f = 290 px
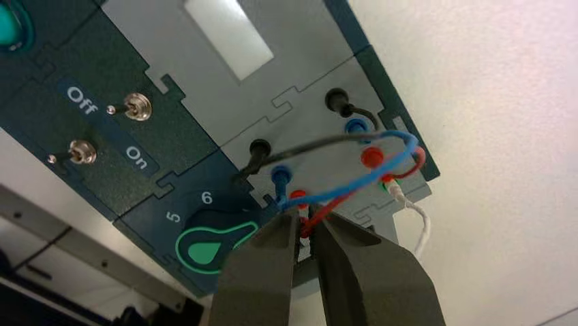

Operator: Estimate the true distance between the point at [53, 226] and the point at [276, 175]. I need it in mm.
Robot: 436
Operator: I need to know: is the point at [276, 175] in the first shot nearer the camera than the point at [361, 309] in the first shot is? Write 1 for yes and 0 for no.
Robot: 0
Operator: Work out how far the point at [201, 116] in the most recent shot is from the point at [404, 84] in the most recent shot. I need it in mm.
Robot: 174
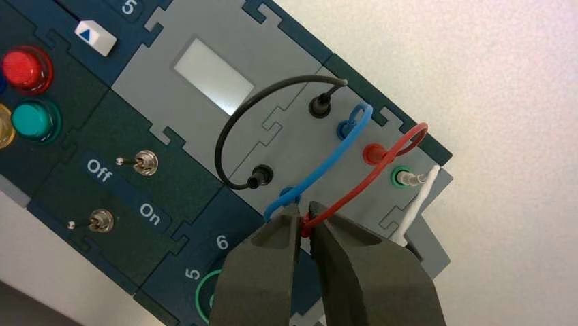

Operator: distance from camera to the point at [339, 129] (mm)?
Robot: 180
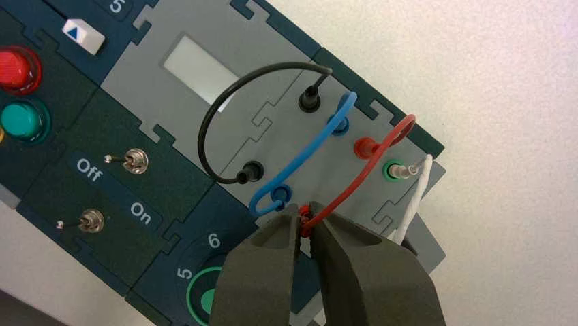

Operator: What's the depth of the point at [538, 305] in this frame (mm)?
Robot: 268
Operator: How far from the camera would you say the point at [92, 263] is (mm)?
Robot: 202
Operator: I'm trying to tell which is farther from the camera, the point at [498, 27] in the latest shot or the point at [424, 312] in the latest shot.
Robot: point at [498, 27] in the latest shot
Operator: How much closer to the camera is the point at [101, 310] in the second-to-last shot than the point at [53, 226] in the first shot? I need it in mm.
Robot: 133
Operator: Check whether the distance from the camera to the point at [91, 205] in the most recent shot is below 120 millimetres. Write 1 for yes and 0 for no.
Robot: 0
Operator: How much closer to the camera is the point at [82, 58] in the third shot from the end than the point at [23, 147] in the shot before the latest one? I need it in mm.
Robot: 34
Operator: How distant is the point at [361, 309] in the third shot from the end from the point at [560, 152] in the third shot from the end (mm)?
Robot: 318
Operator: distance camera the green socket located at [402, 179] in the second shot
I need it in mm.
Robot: 174
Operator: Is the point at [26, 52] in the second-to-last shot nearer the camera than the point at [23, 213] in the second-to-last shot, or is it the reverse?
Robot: point at [26, 52] in the second-to-last shot
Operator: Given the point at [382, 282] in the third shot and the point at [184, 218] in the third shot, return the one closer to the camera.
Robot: point at [382, 282] in the third shot
